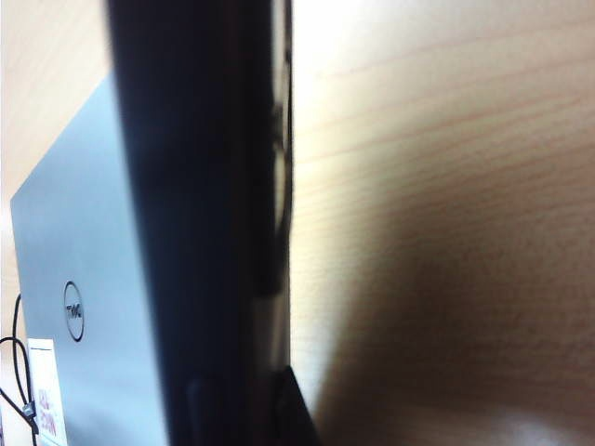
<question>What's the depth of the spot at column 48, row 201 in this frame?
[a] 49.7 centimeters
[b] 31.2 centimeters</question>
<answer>[b]</answer>
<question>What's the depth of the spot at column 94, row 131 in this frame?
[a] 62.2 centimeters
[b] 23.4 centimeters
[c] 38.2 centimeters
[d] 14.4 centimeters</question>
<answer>[b]</answer>
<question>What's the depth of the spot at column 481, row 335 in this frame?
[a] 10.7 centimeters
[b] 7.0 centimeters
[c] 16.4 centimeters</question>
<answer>[a]</answer>
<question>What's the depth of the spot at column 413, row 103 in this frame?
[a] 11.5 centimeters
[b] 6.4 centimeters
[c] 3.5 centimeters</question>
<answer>[a]</answer>
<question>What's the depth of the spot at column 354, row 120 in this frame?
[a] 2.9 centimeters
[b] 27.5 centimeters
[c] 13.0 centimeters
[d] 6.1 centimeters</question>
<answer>[c]</answer>
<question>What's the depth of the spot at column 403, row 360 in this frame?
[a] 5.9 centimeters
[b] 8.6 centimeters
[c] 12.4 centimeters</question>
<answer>[c]</answer>
